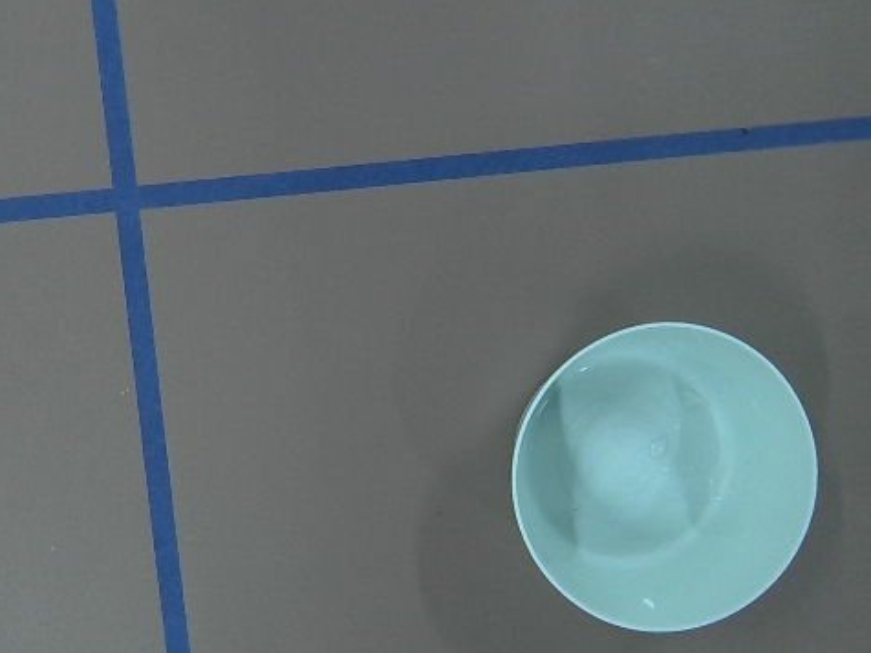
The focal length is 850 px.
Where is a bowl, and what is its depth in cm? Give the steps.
Location: (663, 467)
Edge pixels: (665, 322), (665, 630)
Size in pixels = 630 - 322 = 308 px
Actual size ≈ 13.0 cm
Depth = focal length · actual size / size in pixels = 850 · 13.0 / 308 = 35.9 cm
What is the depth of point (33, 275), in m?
0.362
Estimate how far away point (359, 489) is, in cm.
37.3
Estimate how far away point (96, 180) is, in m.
0.361
